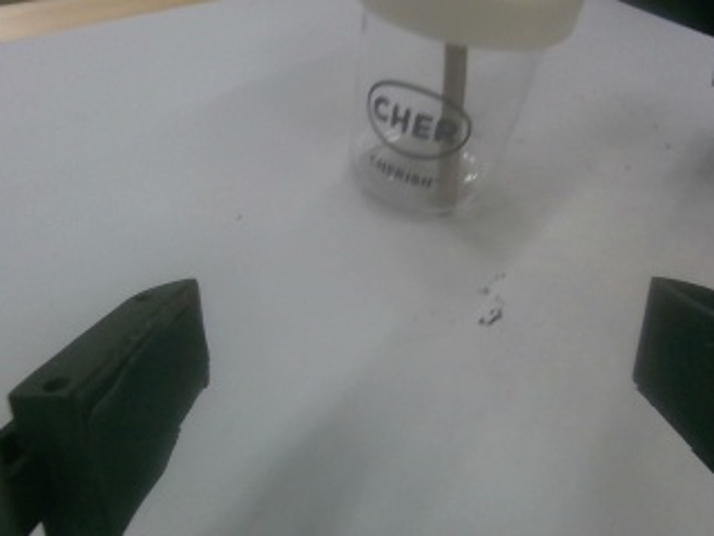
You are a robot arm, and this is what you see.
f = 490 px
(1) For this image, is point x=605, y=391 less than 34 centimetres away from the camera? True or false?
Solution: True
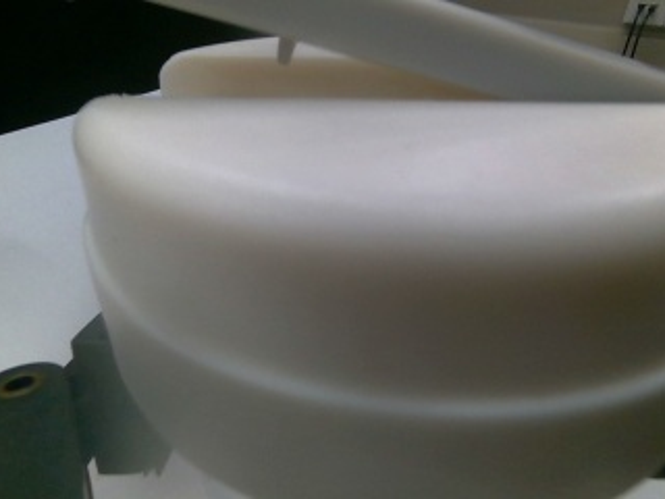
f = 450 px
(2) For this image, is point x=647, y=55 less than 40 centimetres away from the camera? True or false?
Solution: False
